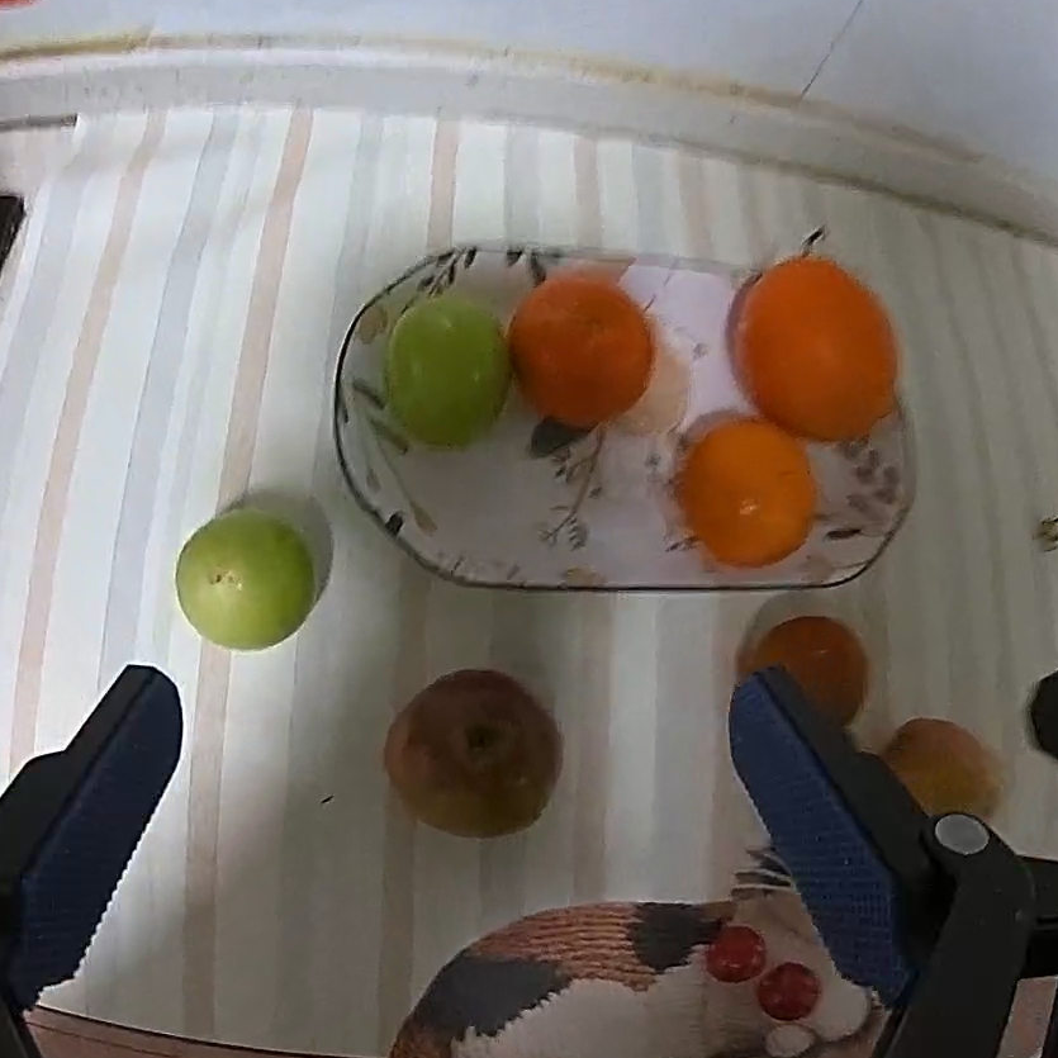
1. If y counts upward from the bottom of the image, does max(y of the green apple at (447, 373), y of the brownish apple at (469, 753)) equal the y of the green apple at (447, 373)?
Yes
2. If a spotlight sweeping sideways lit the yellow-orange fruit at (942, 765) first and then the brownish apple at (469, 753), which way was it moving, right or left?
Left
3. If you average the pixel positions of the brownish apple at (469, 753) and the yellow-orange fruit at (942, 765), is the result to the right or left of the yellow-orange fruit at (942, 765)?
Left
